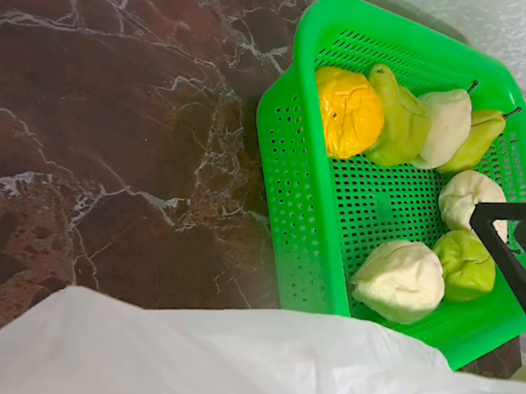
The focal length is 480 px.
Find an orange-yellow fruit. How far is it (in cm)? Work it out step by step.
Pixel: (351, 103)
Opposite edges: (345, 70), (358, 153)
Size in the image = √((358 - 345)² + (153 - 70)²) = 84 px
Real size ≈ 6.4 cm
Distance = focal length · real size / size in the image = 480 · 6.4 / 84 = 36.6 cm
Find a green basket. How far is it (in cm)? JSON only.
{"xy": [322, 190], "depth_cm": 29.8}
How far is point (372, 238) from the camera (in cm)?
47.1
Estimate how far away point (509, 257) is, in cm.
28.3
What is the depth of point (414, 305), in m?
0.405
